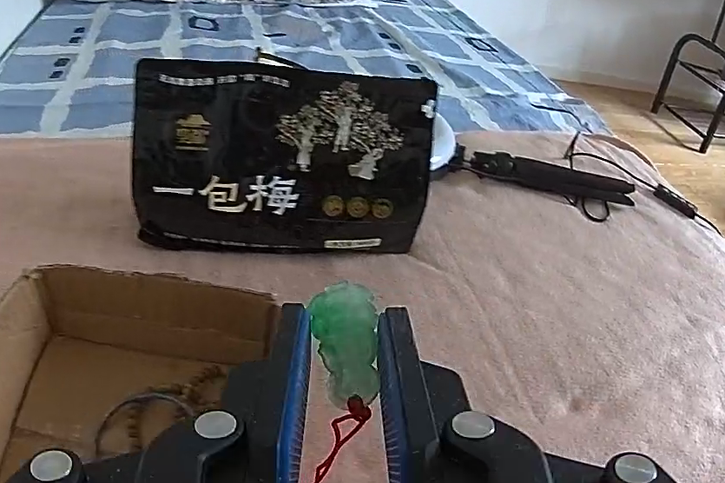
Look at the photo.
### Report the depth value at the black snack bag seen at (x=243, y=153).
About 404 millimeters.

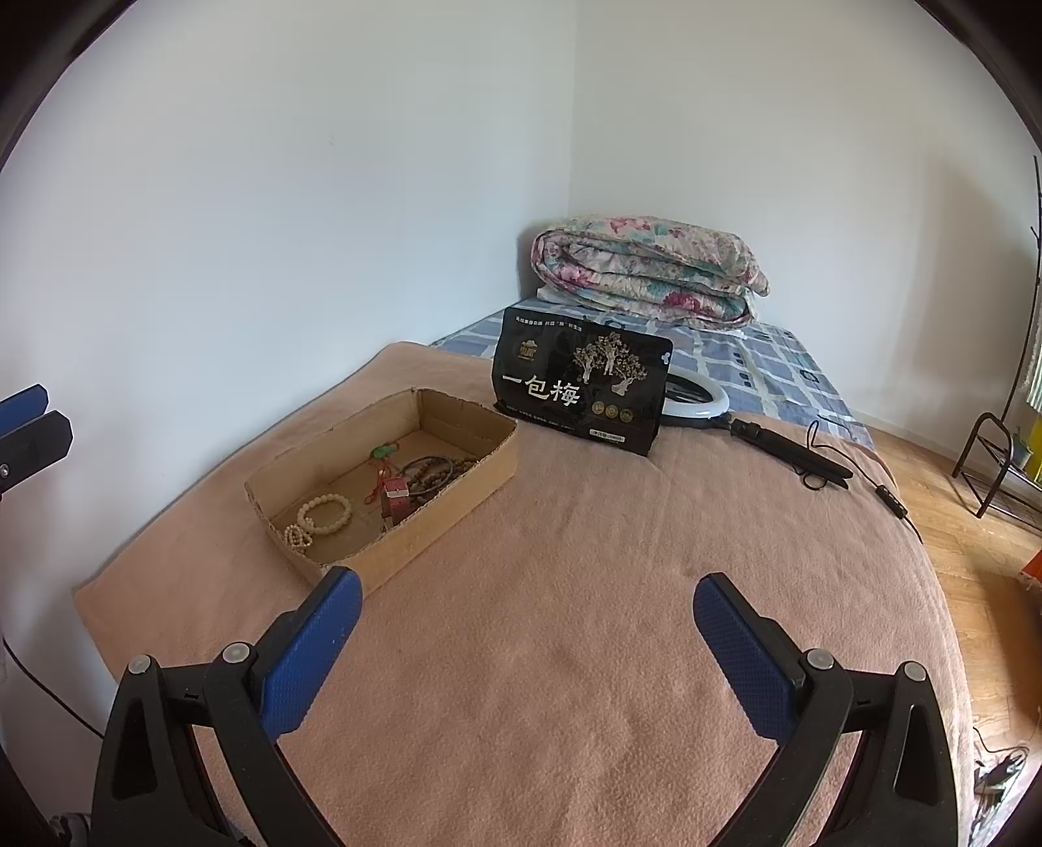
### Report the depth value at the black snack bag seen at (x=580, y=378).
About 515 millimeters.

